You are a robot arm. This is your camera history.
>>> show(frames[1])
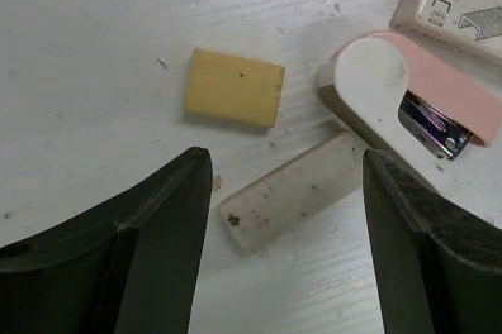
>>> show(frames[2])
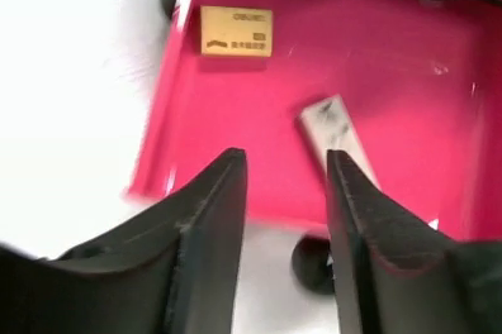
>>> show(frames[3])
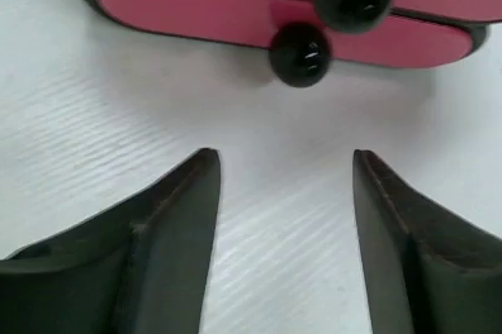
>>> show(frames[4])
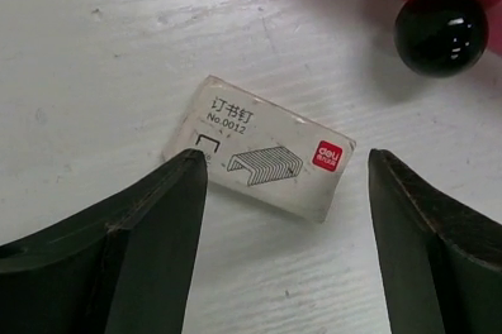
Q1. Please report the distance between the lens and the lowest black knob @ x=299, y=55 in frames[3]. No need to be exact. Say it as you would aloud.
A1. nine inches

